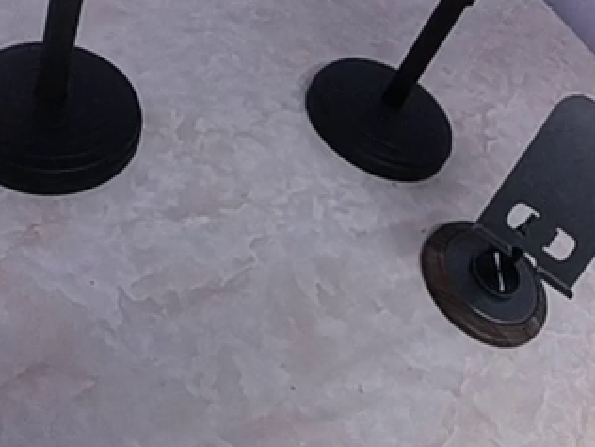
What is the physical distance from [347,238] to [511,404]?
0.139 meters

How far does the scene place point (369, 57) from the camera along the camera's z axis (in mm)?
532

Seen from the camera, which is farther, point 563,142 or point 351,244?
point 351,244

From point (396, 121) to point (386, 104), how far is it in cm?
1.5

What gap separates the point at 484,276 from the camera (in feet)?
1.319

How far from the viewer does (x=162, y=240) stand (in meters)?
0.349

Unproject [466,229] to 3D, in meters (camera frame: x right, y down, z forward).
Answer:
(0.112, 0.004, 0.436)

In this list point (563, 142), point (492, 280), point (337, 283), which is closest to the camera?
point (563, 142)

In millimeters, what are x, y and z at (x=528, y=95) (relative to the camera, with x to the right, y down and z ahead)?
(218, -123, 600)

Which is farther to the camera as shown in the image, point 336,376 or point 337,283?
point 337,283

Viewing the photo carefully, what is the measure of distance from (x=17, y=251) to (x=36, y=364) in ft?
0.204

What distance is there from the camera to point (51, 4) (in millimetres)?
304

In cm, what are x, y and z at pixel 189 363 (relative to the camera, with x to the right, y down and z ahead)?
(-5.2, 6.6, 31.1)

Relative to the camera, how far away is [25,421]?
0.864 feet

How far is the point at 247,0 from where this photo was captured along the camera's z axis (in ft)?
1.710

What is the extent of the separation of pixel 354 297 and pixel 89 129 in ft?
0.579

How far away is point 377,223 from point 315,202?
4.2 centimetres

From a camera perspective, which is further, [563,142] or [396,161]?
[396,161]

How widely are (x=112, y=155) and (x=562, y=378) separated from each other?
0.303 m

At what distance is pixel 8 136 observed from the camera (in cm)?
33.3

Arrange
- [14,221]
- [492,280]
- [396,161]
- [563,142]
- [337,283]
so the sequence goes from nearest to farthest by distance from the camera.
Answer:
1. [14,221]
2. [563,142]
3. [337,283]
4. [492,280]
5. [396,161]

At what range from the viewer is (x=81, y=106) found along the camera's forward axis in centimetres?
36.4

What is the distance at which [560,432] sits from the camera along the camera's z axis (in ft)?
1.193
